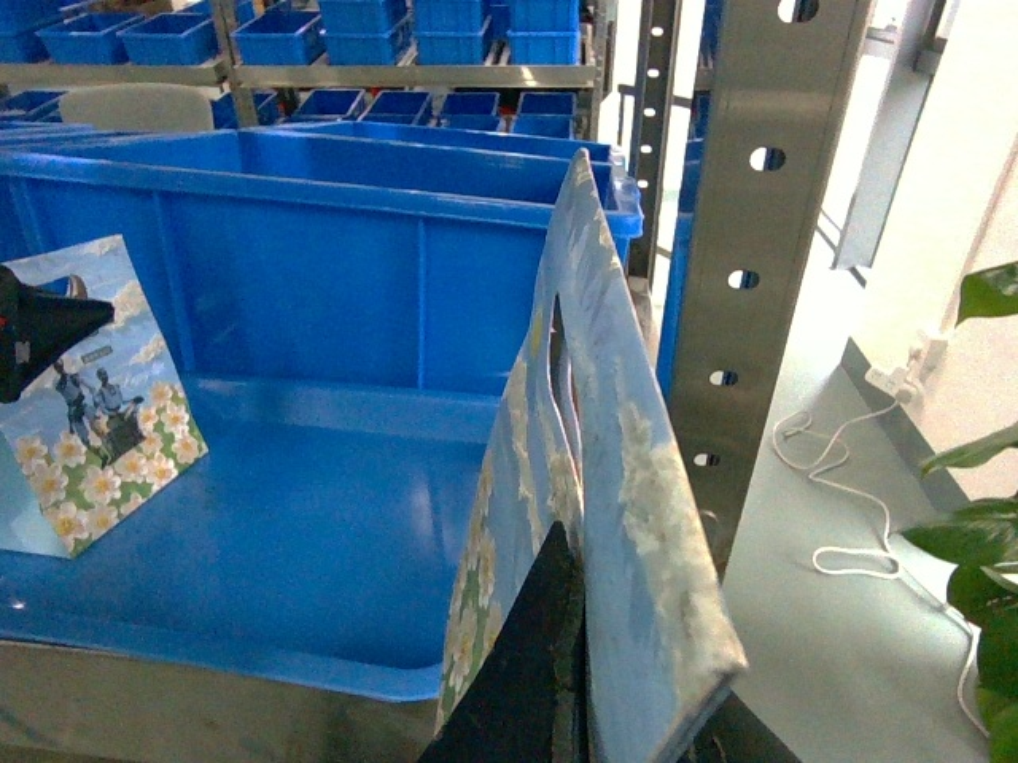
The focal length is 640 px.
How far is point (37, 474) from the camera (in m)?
0.332
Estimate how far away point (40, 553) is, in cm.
35.4
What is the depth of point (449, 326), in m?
0.457
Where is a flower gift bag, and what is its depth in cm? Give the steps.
Pixel: (101, 433)
Endpoints: (103, 240), (103, 534)
Apparent size = 534 - 240 = 294 px
Actual size ≈ 17.3 cm
Depth = focal length · actual size / apparent size = 640 · 17.3 / 294 = 37.7 cm
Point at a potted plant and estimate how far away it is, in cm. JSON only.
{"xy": [977, 539], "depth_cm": 86.8}
